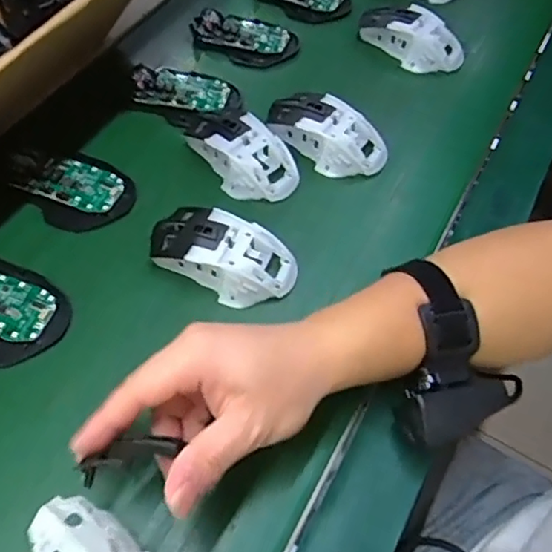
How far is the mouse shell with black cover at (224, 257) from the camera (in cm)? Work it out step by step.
Edge pixels: (162, 219), (288, 294)
Actual size ~ 11.3 cm
Size in pixels = sqrt((288 - 162)**2 + (294 - 219)**2) = 147 px
Focal length ~ 580 px
Distance from the camera = focal length * actual size / size in pixels = 580 * 11.3 / 147 = 44.6 cm
